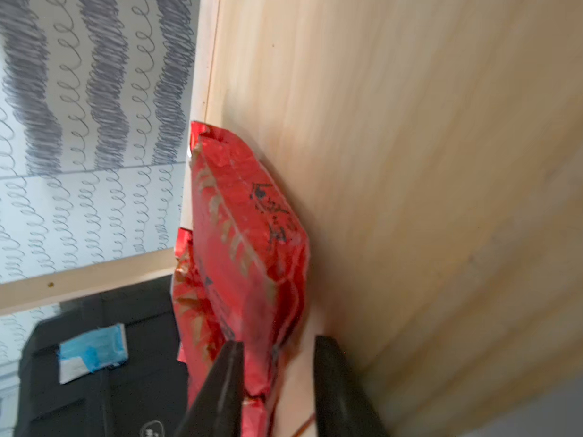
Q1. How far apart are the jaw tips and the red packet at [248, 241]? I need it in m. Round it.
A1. About 0.04 m.

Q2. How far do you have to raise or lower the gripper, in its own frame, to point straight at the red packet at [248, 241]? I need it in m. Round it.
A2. 0.03 m up.

